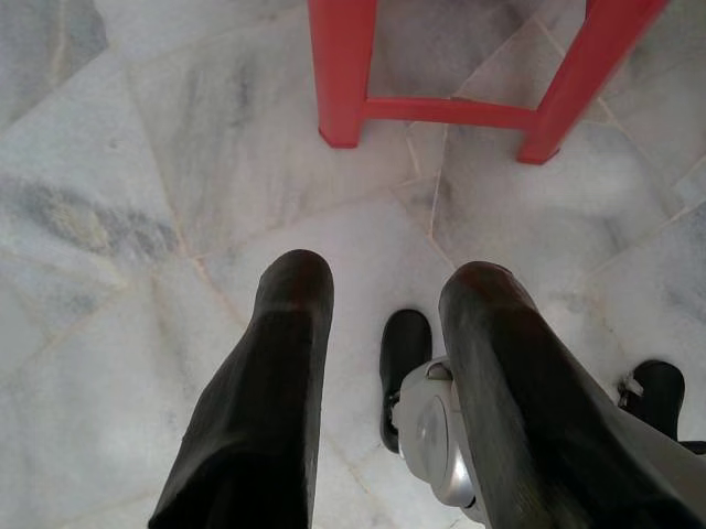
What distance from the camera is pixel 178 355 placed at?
0.664 metres

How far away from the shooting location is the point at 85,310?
0.678 metres

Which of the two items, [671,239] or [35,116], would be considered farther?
[35,116]

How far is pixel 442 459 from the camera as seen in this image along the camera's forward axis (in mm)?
275

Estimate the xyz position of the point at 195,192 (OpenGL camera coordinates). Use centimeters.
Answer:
(-24.0, 11.0, -67.4)

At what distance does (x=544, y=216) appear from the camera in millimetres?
646

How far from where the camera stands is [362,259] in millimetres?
654

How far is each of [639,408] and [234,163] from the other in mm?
669

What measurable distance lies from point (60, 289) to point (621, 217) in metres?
0.846

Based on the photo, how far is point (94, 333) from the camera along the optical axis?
2.214 feet

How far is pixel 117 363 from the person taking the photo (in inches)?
26.39

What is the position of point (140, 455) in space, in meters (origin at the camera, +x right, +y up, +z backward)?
(-0.318, -0.284, -0.662)

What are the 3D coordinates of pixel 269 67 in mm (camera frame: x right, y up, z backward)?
(-129, 300, -675)

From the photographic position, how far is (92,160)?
68.9cm

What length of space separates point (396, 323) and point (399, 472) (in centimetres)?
21.4

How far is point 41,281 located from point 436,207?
2.008 feet

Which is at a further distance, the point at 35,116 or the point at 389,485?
the point at 35,116

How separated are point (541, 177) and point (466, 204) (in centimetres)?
11.6

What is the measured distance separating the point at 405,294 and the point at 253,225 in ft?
0.811

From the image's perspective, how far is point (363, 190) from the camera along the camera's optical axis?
0.658 meters
